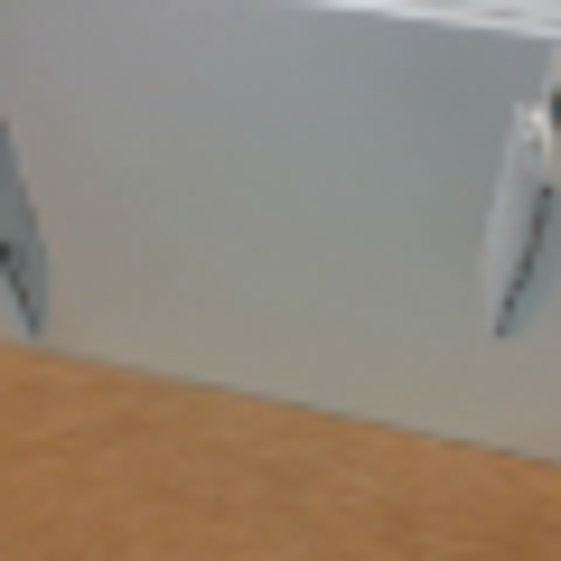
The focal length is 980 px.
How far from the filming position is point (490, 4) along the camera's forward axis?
36.7 cm

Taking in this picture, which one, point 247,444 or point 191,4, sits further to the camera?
point 247,444

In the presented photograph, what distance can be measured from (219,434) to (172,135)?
0.482 feet

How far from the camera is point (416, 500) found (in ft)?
1.477

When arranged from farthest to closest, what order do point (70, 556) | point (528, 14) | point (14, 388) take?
point (14, 388) → point (70, 556) → point (528, 14)

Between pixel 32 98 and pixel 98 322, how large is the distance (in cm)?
12.2

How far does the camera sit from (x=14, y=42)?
40.3 centimetres

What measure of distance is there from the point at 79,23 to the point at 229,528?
8.75 inches

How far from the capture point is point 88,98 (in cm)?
41.2

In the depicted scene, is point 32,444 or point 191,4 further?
point 32,444

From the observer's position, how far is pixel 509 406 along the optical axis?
0.475 m

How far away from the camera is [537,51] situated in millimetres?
356

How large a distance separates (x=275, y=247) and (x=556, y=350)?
0.452 ft

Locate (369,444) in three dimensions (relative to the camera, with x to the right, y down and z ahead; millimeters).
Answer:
(43, 79, 473)

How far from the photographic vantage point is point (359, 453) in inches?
18.43

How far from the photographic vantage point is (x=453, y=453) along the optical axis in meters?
0.472

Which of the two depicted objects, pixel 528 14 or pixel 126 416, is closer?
pixel 528 14

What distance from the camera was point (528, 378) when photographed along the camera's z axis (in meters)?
0.464

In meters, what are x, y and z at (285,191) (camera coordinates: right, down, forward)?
(0.002, -0.038, 0.421)

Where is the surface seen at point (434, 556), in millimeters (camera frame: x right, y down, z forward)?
(67, 120, 429)

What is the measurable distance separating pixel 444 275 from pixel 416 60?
0.104 metres

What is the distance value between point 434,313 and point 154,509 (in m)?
0.153

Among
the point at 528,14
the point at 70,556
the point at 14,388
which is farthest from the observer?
the point at 14,388
